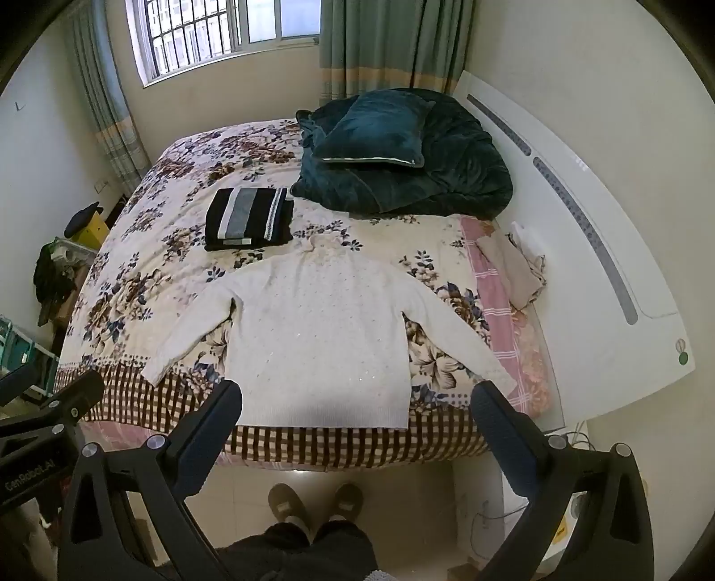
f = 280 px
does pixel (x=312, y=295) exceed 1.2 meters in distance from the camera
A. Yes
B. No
B.
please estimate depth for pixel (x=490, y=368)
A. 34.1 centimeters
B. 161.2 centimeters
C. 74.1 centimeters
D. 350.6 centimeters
C.
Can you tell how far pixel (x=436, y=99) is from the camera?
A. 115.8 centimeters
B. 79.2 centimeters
A.
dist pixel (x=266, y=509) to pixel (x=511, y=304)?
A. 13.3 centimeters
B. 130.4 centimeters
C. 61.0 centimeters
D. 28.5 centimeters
B.
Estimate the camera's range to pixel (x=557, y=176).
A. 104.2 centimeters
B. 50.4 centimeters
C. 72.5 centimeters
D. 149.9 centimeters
C.
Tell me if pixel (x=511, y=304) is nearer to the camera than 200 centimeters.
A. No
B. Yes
B.
